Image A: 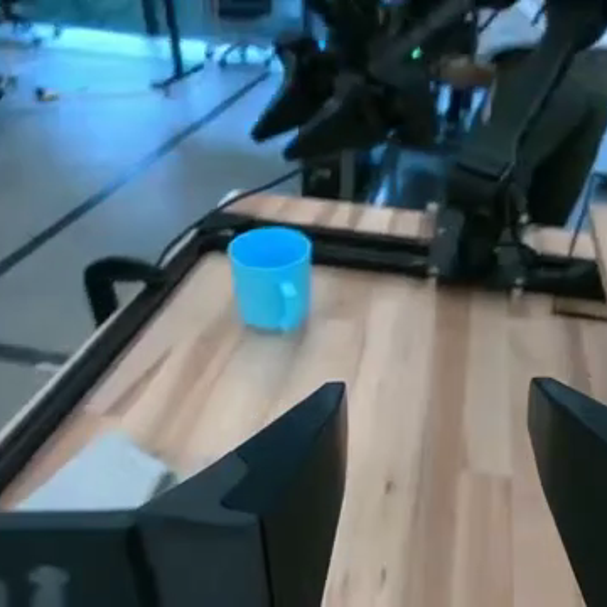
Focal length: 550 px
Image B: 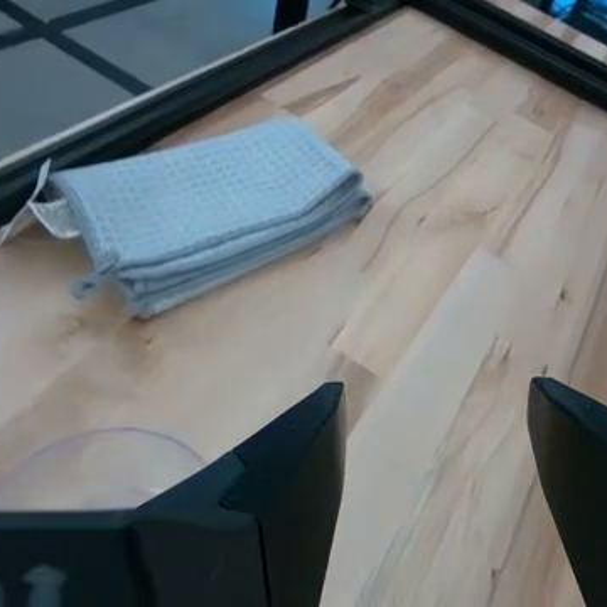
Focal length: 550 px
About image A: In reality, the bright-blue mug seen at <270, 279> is 7.8 cm wide.
